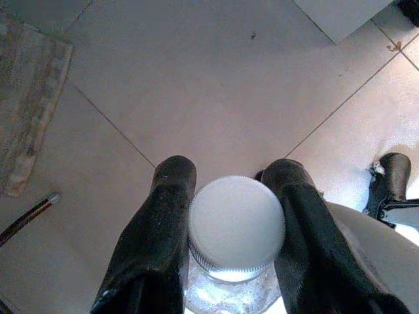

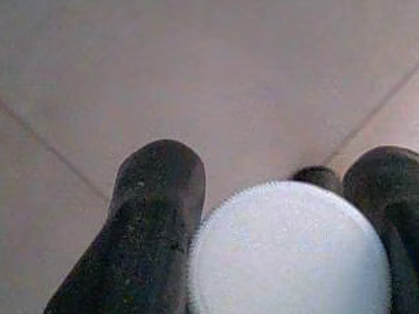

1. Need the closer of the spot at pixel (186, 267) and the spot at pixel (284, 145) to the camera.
The spot at pixel (186, 267), by the look of it.
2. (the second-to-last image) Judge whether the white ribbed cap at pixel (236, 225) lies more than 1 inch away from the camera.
Yes.
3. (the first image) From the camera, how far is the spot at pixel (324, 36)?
Depth: 22.9 inches.
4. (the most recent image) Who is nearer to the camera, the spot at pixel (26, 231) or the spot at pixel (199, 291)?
Should be the spot at pixel (199, 291).
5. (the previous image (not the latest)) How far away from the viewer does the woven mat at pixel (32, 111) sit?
About 27.1 inches.
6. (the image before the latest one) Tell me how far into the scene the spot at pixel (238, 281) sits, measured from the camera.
It's roughly 2.8 inches from the lens.
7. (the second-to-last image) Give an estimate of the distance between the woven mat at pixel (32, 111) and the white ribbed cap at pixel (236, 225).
Around 30.9 inches.
